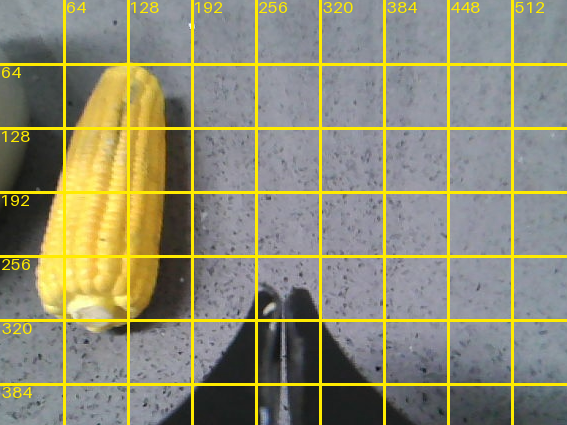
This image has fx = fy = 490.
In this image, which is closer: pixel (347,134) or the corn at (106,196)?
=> the corn at (106,196)
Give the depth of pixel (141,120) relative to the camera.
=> 252 millimetres
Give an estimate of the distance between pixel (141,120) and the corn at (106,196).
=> 56 millimetres
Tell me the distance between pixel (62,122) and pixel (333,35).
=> 191 millimetres
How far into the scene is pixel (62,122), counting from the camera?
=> 319 millimetres
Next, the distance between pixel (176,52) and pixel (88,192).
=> 174 millimetres
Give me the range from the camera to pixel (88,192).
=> 212 millimetres
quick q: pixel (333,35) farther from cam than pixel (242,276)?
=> yep
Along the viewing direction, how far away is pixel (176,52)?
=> 350 millimetres
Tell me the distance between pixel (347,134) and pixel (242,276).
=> 104 millimetres
